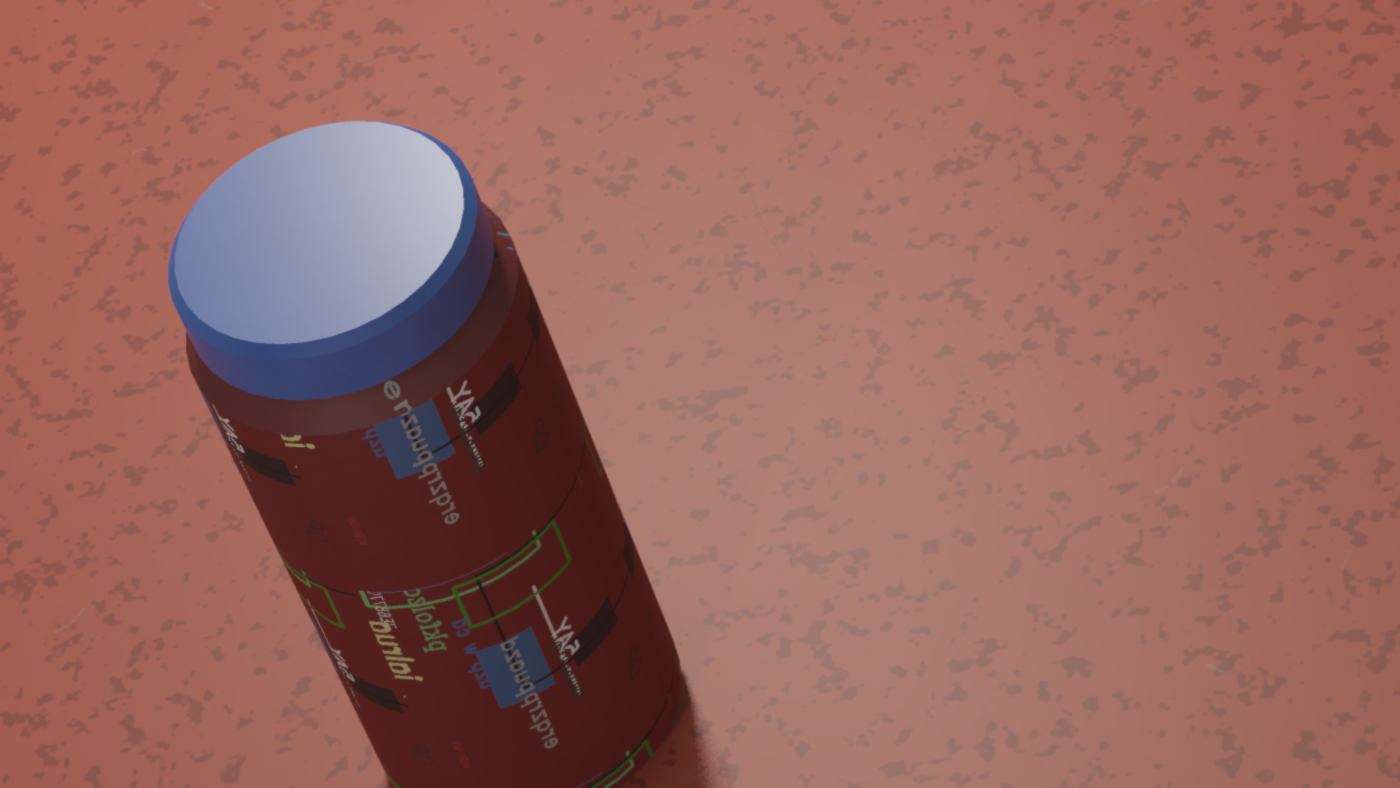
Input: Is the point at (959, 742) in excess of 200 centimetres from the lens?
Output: No
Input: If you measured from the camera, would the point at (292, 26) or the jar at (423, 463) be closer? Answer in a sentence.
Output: I'd say the jar at (423, 463).
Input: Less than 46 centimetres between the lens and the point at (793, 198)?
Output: No
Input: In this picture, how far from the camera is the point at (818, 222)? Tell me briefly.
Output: 108.2 centimetres, roughly.
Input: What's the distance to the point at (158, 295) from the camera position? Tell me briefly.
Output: Roughly 111.9 centimetres from the viewpoint.
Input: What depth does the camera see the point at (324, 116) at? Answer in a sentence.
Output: I'd say 114.5 centimetres.
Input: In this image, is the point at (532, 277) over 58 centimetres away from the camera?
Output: Yes
